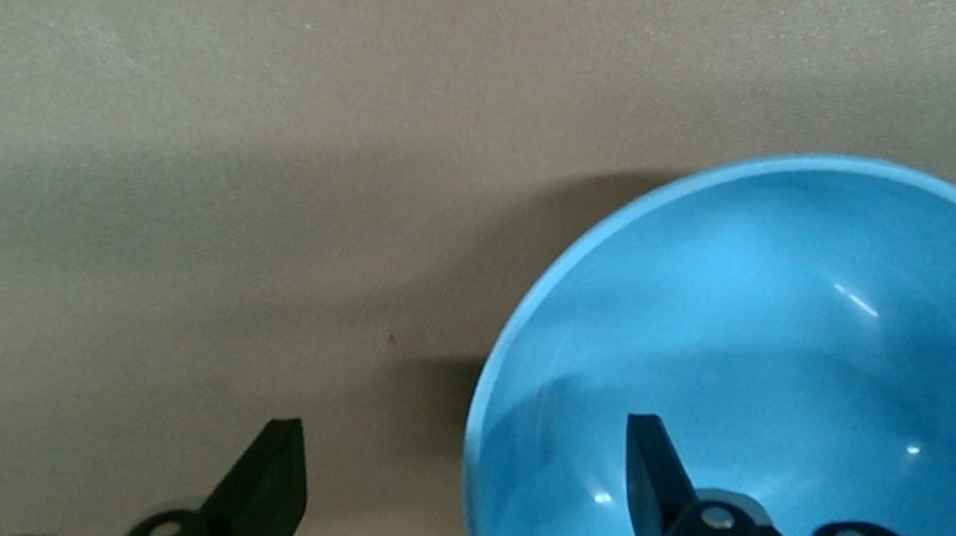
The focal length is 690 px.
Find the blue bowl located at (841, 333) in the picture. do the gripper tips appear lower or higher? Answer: lower
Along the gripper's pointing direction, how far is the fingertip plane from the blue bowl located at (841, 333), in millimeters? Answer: 22 millimeters
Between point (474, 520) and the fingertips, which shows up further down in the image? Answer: point (474, 520)
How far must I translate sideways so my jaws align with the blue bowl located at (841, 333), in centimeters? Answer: right: 10.0 centimeters
